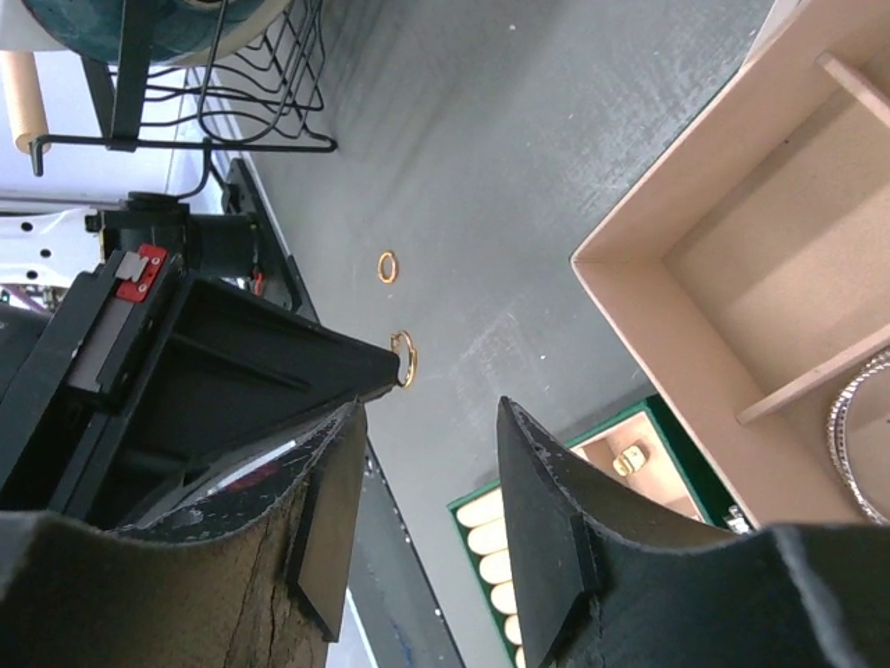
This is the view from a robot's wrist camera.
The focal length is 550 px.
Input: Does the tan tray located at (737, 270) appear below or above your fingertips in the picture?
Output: above
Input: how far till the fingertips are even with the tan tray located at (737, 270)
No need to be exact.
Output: 7 centimetres
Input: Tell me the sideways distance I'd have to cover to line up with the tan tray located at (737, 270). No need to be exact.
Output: 11 centimetres to the right
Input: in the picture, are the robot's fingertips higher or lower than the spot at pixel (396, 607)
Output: higher
